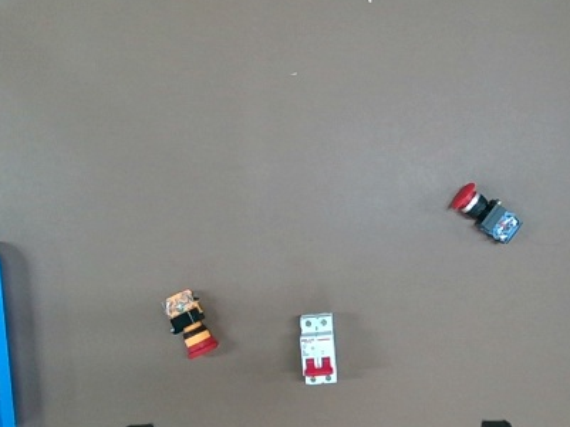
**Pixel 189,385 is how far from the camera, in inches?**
26.7

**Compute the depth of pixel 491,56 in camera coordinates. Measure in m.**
0.645

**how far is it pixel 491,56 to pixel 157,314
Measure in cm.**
51.1

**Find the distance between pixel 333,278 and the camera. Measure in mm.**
662

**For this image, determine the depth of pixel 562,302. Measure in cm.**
63.0

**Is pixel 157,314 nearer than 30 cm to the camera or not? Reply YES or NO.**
NO.

